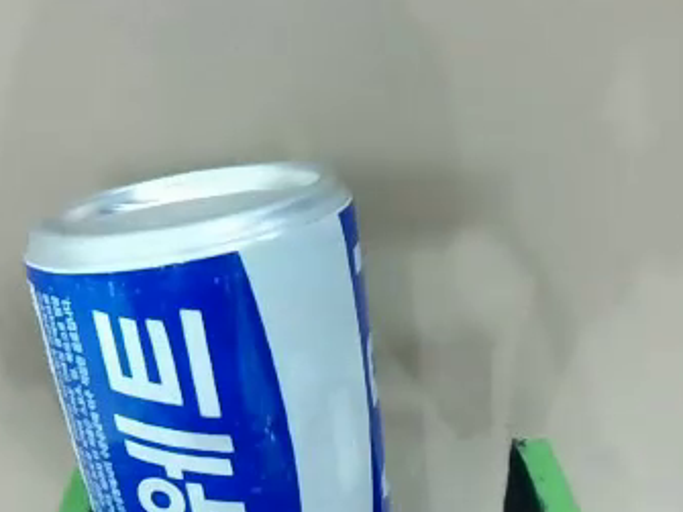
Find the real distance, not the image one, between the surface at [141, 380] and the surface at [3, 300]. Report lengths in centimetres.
5.2 cm

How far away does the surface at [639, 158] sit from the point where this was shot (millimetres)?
130 mm

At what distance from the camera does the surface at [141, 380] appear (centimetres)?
9.1 cm

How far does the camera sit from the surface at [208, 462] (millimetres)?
94 mm

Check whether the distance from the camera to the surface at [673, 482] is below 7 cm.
no

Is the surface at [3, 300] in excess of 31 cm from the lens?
no

